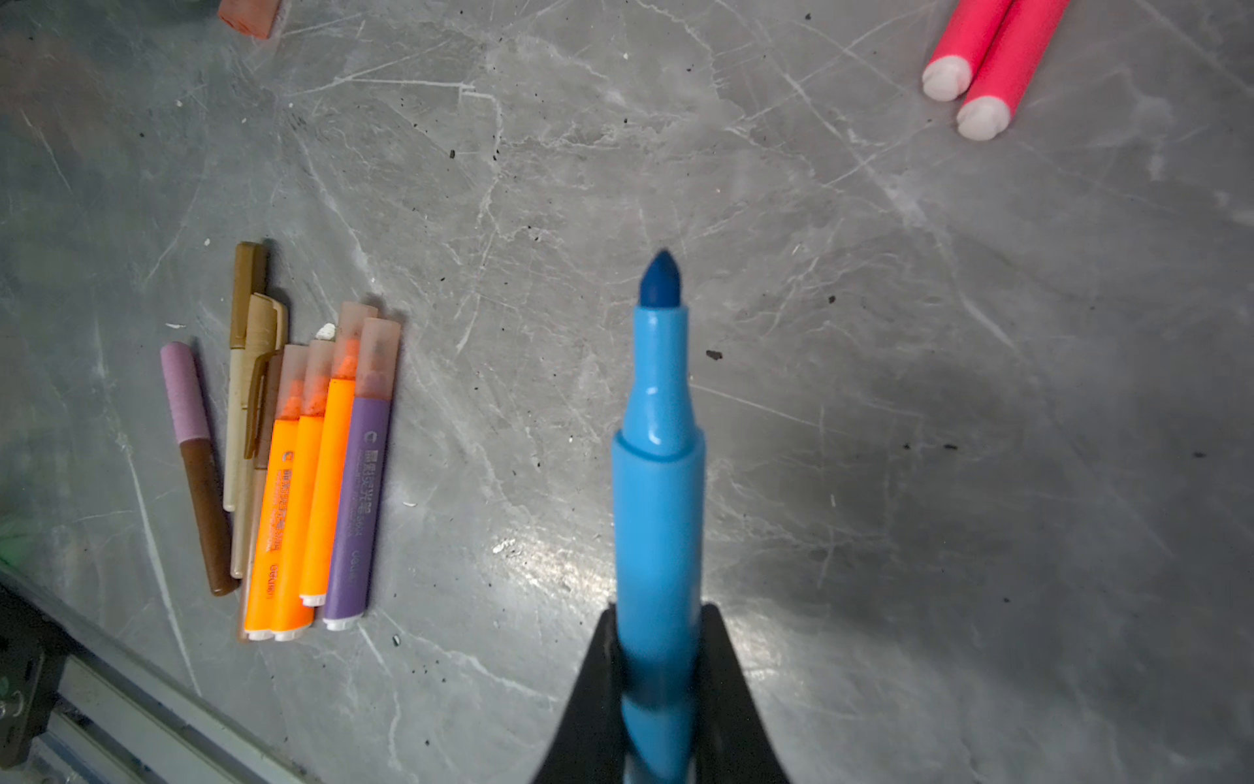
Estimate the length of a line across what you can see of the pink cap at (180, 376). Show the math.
Actual span: about 5.6 cm
Edge pixels: (173, 342), (193, 439)
Span in pixels = sqrt((193 - 173)^2 + (439 - 342)^2) = 99 px
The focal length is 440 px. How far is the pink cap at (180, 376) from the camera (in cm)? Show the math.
Distance from the camera = focal length * actual span / span in pixels = 440 * 5.6 / 99 = 24.9 cm
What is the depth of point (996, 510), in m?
0.14
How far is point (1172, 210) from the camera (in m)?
0.14
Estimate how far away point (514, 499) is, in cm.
19.0
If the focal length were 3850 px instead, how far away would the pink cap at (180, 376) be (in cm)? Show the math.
Distance from the camera = focal length * actual span / span in pixels = 3850 * 5.6 / 99 = 217.8 cm
